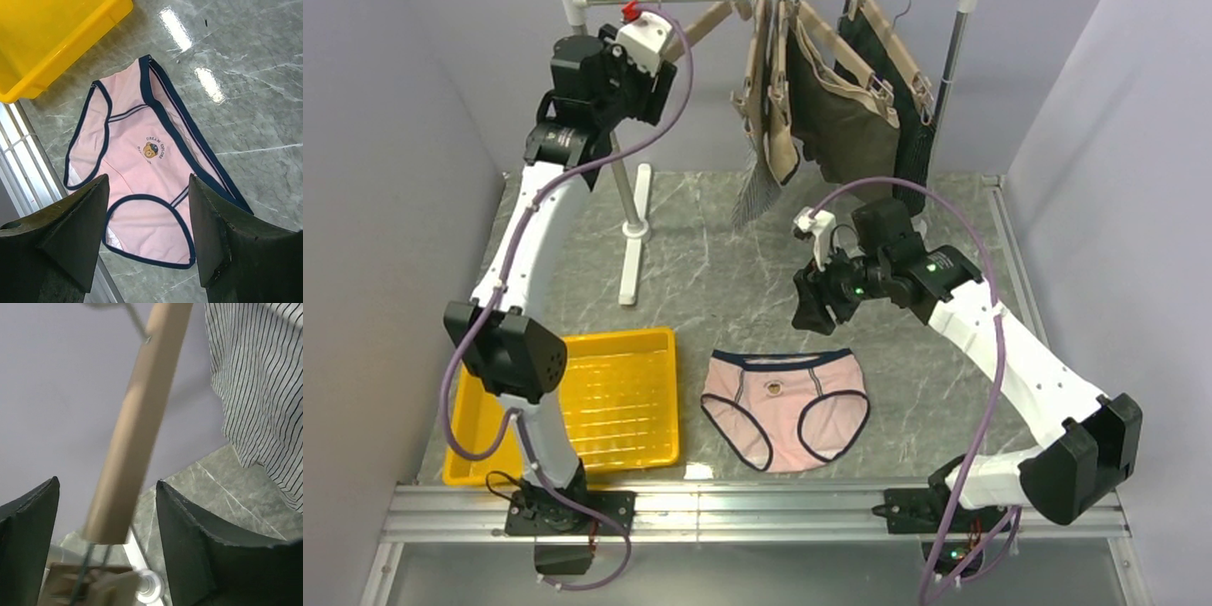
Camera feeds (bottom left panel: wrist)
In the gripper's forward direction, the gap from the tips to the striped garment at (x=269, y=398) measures 129 mm.
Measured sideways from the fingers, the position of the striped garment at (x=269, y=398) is 163 mm right.
